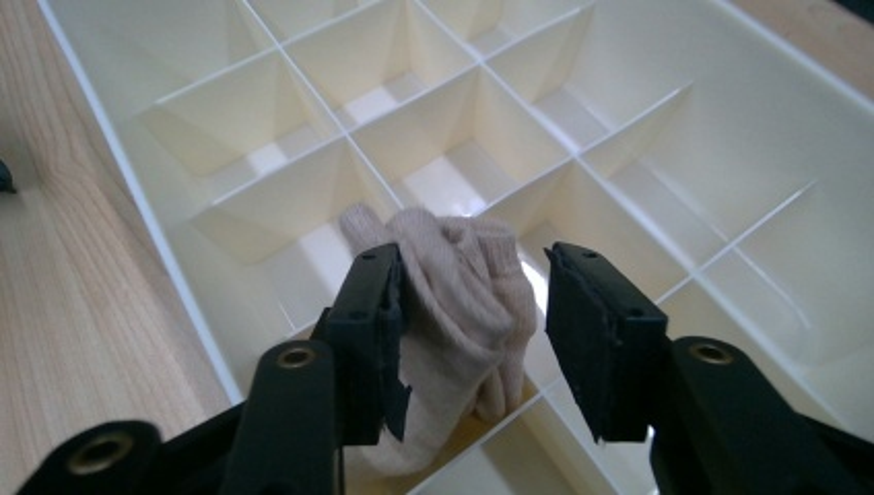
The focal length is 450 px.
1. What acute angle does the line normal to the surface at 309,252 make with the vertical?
1°
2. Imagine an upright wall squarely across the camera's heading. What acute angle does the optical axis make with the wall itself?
25°
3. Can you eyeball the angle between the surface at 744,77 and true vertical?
5°
